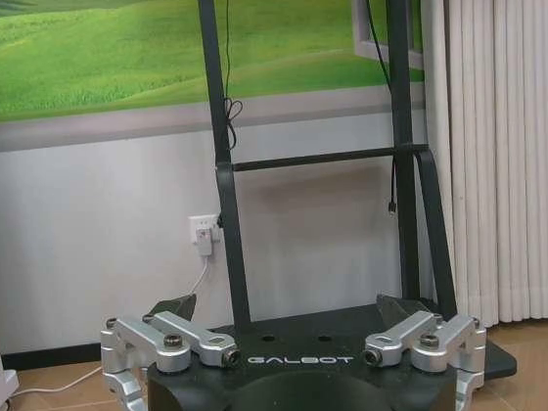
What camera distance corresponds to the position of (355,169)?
4.021 feet

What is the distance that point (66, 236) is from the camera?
3.835ft

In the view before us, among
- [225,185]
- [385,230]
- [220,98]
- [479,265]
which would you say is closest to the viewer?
[225,185]

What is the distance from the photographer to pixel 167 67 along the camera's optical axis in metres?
1.137

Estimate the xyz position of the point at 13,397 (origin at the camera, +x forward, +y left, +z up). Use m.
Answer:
(1.047, 0.733, -0.541)

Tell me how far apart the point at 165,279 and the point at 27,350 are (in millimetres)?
501

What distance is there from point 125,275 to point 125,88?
22.56 inches

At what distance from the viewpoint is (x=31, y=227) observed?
45.49 inches

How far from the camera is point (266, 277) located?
1.241 meters

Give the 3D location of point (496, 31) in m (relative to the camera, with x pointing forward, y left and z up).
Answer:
(1.073, -0.616, 0.481)

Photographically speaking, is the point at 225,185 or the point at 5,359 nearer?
the point at 225,185

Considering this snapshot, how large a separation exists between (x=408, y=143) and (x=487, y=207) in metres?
0.304

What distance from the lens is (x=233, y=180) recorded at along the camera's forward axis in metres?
0.940

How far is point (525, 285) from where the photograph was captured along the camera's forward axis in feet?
3.798

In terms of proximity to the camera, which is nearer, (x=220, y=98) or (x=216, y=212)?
(x=220, y=98)

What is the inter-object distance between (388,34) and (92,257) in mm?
1105

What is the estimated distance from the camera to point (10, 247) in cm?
115.6

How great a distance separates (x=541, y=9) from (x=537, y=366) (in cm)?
96.1

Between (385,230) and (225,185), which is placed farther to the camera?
(385,230)

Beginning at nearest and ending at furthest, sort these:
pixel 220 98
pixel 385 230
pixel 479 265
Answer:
pixel 220 98
pixel 479 265
pixel 385 230

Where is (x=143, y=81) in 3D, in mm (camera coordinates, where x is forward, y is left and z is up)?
(1135, 387, 367)

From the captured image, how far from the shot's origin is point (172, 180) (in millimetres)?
1178

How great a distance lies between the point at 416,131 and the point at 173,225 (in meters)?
0.819
